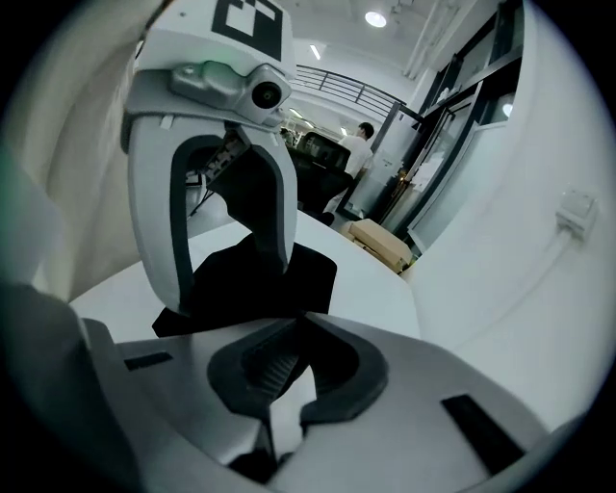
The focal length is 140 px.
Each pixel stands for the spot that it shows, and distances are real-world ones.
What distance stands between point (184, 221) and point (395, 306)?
49.7 cm

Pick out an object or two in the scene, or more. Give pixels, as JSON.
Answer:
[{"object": "person", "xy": [364, 145]}, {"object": "bag", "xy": [310, 270]}]

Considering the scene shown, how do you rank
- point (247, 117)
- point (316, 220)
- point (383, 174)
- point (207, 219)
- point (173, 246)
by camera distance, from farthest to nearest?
point (383, 174), point (207, 219), point (316, 220), point (247, 117), point (173, 246)

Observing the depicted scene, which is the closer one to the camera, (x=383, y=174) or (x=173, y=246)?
(x=173, y=246)

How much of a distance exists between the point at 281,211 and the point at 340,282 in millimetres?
298

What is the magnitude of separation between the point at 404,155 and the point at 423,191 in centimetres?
186.2

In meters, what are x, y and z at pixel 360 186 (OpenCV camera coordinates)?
(1.211, -1.265, 2.953)

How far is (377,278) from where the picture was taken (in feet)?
1.472

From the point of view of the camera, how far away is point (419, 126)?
195.9 centimetres

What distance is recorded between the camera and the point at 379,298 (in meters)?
0.379

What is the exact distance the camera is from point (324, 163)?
0.819 metres

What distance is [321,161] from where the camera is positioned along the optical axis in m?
0.812

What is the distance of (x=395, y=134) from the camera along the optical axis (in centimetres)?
222.1

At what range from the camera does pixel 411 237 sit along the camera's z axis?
1257mm

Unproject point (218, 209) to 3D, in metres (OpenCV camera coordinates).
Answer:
(-1.148, -0.458, 1.732)

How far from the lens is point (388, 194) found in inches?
105.23

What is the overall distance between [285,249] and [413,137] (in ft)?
11.906

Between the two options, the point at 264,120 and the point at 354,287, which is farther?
the point at 354,287
